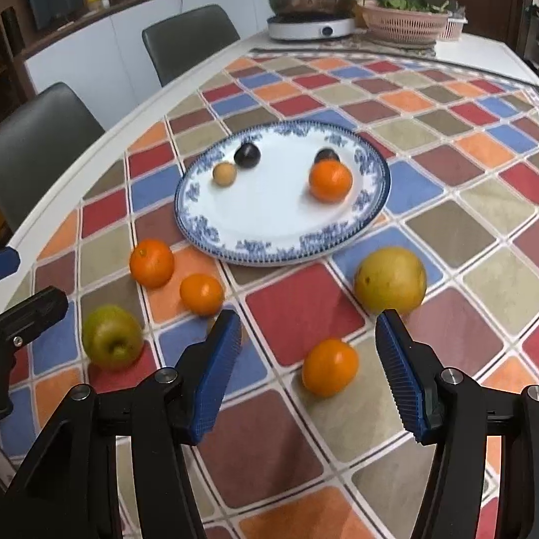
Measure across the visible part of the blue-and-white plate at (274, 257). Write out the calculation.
Real size ≈ 21.4 cm
Edges: (174, 213), (390, 174)
Size in pixels = √((390 - 174)² + (213 - 174)²) = 219 px
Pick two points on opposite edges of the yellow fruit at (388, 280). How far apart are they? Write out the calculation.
Real size ≈ 4.9 cm
Edges: (352, 280), (427, 280)
Size in pixels = 427 - 352 = 75 px
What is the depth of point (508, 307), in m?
0.202
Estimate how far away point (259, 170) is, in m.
0.329
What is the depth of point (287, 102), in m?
0.445
